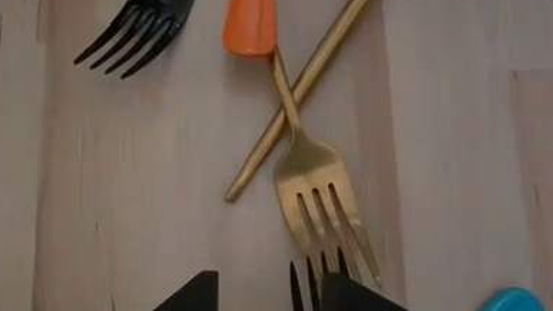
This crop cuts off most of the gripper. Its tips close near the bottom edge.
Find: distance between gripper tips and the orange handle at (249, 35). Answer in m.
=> 0.105 metres
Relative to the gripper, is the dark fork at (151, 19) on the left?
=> Yes
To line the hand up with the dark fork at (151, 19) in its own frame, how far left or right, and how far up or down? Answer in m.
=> 0.045 metres left / 0.067 metres up
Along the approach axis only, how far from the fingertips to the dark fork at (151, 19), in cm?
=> 10.6 centimetres
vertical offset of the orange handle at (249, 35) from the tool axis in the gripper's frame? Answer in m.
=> 0.061 metres up
